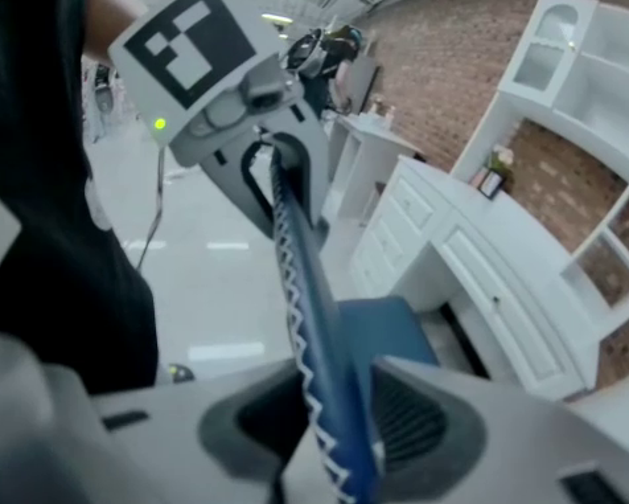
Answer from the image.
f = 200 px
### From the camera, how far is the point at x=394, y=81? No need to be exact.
174 cm.

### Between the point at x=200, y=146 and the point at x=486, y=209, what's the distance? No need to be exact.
96 cm.

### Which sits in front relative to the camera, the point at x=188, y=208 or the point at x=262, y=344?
The point at x=262, y=344.

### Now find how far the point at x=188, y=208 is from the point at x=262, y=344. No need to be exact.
116 cm.

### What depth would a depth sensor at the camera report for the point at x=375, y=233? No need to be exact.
100 cm.

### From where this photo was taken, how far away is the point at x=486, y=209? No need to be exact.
64 cm.

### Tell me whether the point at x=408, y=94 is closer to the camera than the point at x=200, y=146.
No.

